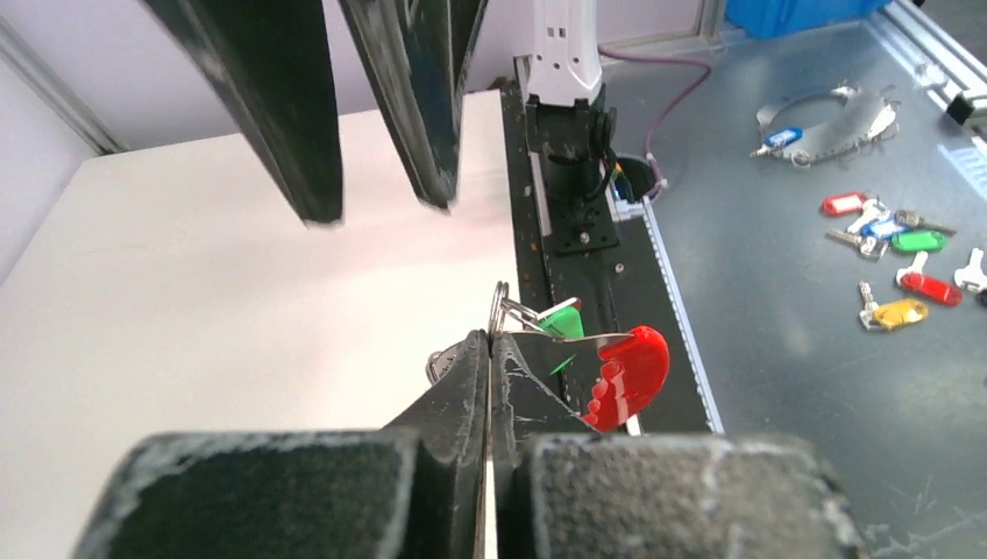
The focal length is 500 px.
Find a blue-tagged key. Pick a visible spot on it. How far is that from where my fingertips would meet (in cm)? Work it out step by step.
Where the fingertips would meet: at (490, 341), depth ≈ 14.9 cm
Blue-tagged key: at (882, 230), depth ≈ 51.2 cm
Ahead = object depth - fingertip depth = 51.2 - 14.9 = 36.3 cm
Right of the fingertips ≈ 40.2 cm
Down from the fingertips ≈ -7.1 cm
Straight-line distance = √(ahead² + right² + down²) = √(36.3² + 40.2² + (-7.1)²) = 54.6 cm
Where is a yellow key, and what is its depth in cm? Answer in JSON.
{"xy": [906, 311], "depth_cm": 45.5}
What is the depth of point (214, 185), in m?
0.73
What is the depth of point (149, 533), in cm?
3.0
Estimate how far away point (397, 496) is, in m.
0.03
